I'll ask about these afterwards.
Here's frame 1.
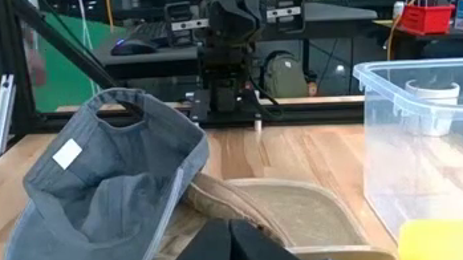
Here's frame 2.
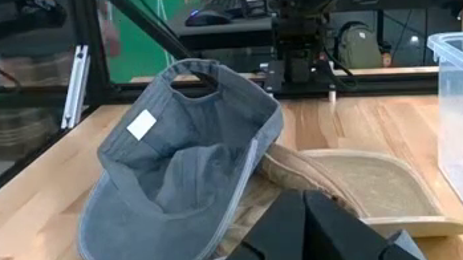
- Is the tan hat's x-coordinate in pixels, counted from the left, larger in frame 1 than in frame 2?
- No
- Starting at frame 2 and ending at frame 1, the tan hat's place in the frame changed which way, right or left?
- Left
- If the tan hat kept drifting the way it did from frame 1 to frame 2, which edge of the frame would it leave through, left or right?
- Right
